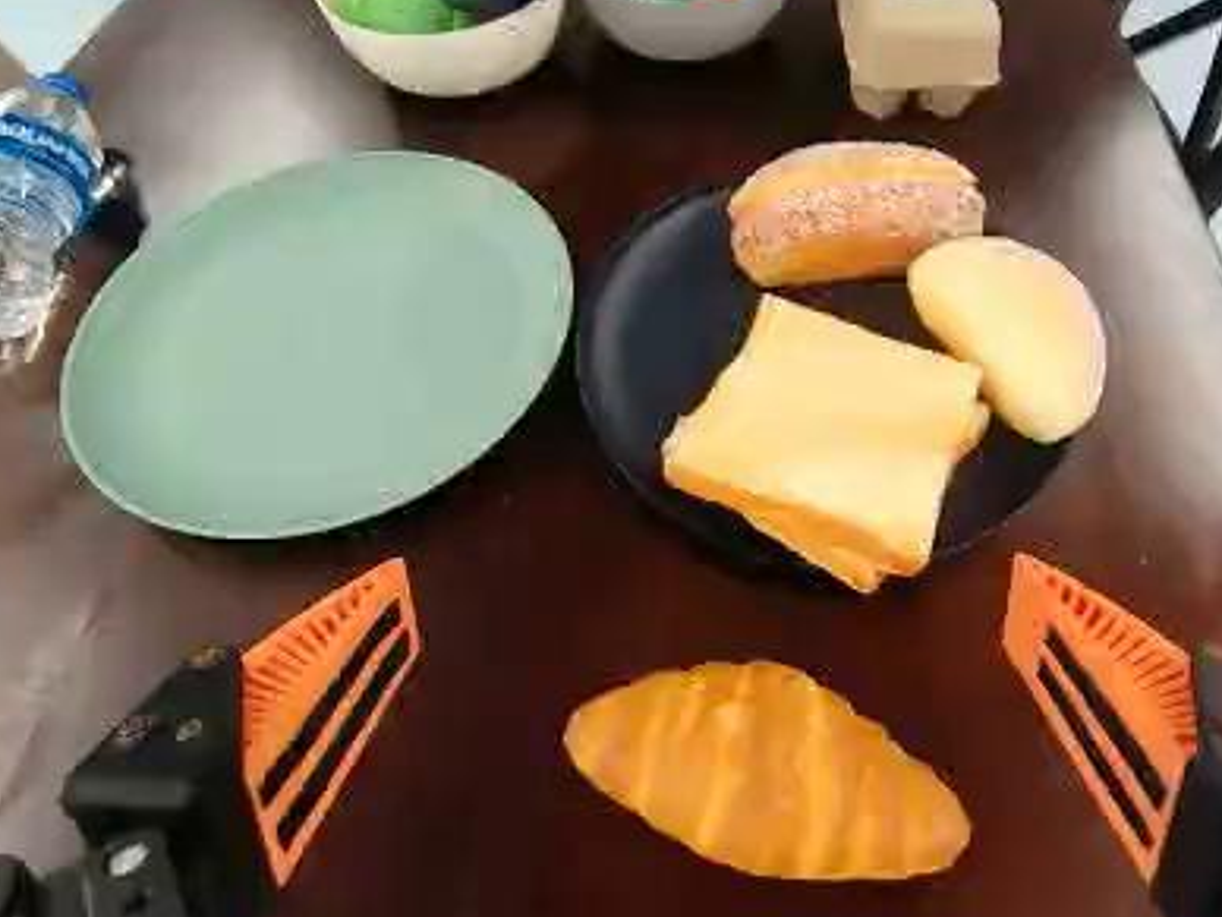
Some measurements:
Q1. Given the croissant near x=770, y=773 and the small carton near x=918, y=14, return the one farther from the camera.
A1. The small carton

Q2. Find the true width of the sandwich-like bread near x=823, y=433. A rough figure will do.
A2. 107 mm

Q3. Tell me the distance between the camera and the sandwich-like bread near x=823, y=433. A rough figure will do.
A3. 317 mm

